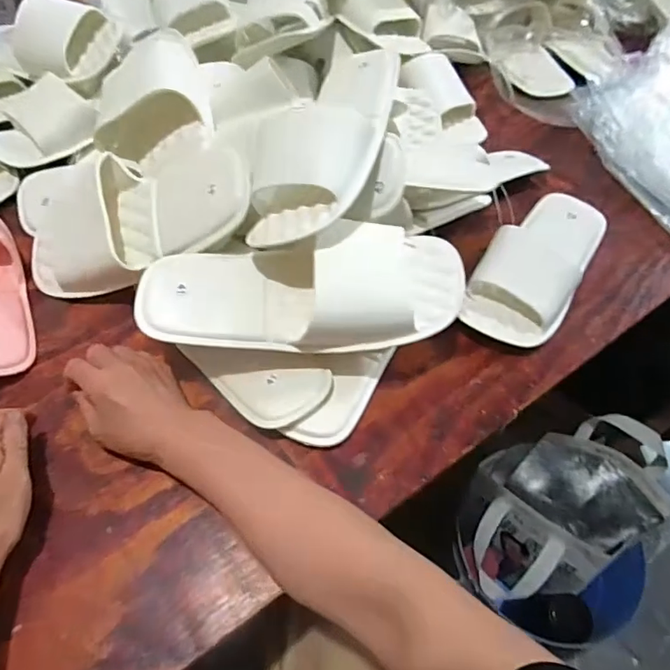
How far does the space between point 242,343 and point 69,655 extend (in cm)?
24.9

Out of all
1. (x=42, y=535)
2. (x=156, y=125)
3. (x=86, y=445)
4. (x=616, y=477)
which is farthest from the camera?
(x=616, y=477)

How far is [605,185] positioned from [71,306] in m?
0.650

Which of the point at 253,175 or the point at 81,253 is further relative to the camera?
the point at 81,253

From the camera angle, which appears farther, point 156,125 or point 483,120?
point 483,120

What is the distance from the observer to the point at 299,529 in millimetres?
357

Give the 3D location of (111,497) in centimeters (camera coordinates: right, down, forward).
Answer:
(-18.0, 13.1, 41.2)

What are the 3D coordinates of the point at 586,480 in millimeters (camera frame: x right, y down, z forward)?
(415, 240, 841)

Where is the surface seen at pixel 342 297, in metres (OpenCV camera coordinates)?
(0.006, -0.030, 0.408)

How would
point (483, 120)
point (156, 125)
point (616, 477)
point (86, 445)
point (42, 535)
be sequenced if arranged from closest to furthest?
point (42, 535)
point (86, 445)
point (156, 125)
point (483, 120)
point (616, 477)

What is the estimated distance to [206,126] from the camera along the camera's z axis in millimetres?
490

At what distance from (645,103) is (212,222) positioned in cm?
55.5

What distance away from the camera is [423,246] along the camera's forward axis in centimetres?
46.2

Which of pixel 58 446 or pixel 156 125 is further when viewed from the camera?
pixel 156 125

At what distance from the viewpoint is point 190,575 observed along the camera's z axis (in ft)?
1.246

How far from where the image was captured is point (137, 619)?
36.0 centimetres

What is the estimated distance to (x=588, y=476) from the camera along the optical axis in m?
0.833

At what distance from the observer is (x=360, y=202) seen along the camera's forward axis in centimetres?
44.2

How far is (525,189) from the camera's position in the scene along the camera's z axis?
625 mm

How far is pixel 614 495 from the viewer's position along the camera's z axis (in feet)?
2.632

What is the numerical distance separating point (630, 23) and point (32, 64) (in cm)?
91.6

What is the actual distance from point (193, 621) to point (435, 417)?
248mm

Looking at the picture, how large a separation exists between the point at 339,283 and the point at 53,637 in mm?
324
